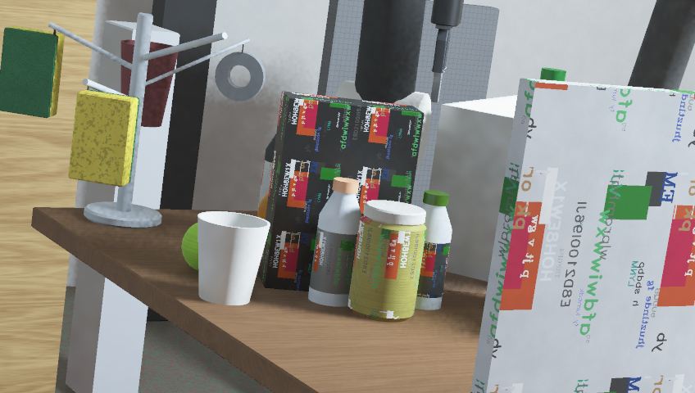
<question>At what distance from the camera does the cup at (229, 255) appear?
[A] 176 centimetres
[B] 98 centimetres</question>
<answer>[A]</answer>
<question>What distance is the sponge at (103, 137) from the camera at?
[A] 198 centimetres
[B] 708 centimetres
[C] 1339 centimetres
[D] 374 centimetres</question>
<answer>[A]</answer>
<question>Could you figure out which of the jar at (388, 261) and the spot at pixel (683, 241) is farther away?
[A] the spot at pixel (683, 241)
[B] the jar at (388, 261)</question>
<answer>[B]</answer>
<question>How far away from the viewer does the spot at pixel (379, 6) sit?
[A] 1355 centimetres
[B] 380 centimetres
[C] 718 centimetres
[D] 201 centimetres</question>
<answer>[D]</answer>
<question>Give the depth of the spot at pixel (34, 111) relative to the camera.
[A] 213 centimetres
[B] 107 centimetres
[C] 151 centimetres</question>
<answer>[A]</answer>
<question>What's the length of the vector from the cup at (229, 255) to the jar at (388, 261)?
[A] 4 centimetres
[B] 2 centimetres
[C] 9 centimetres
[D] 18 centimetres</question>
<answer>[D]</answer>
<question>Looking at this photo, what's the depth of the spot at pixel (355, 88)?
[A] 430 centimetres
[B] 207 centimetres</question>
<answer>[B]</answer>
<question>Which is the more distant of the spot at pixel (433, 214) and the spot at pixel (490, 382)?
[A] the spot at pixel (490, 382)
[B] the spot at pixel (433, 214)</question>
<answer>[B]</answer>
